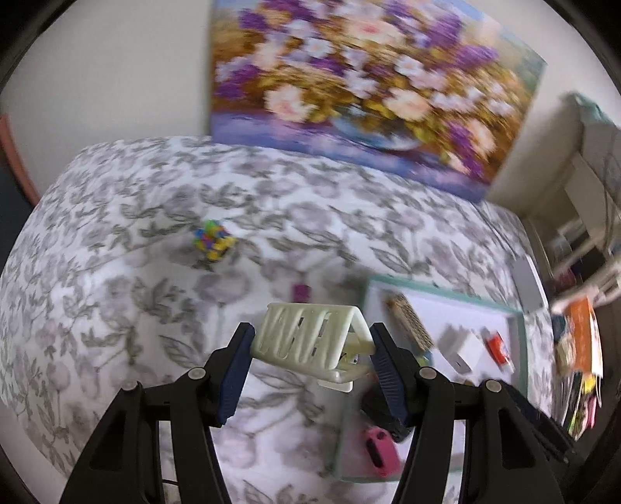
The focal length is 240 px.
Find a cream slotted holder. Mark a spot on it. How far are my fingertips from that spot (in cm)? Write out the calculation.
Where the fingertips would meet: at (308, 328), depth ≈ 13.1 cm
Cream slotted holder: at (307, 339), depth ≈ 9.3 cm
Forward = object depth - fingertip depth = 9.3 - 13.1 = -3.8 cm
Right of the fingertips ≈ -0.1 cm
Down from the fingertips ≈ -0.5 cm
Distance = √(forward² + right² + down²) = √((-3.8)² + (-0.1)² + (-0.5)²) = 3.8 cm
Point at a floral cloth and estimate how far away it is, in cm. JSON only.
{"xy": [117, 271], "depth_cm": 24.7}
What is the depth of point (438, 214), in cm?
37.6
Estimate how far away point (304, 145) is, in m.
0.395
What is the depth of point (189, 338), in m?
0.230
